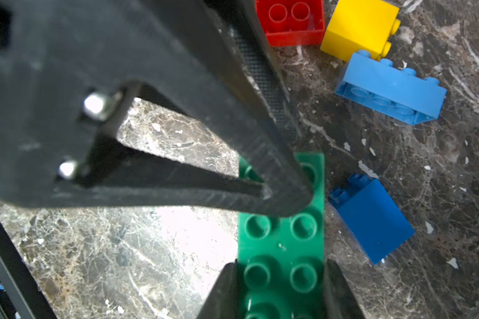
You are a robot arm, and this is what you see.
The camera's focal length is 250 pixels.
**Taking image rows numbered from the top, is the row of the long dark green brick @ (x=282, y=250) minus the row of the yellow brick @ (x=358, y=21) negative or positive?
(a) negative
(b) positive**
b

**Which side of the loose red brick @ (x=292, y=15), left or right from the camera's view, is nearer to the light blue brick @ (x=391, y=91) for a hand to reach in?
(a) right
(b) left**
a

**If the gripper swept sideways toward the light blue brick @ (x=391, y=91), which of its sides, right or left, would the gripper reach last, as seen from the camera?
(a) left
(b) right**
b

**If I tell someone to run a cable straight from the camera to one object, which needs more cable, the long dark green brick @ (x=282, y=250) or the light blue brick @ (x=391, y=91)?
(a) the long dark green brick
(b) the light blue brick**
b

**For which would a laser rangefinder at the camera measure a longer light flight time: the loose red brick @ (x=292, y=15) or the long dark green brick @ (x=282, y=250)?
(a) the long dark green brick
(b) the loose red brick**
b

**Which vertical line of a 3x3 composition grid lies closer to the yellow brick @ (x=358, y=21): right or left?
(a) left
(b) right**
b

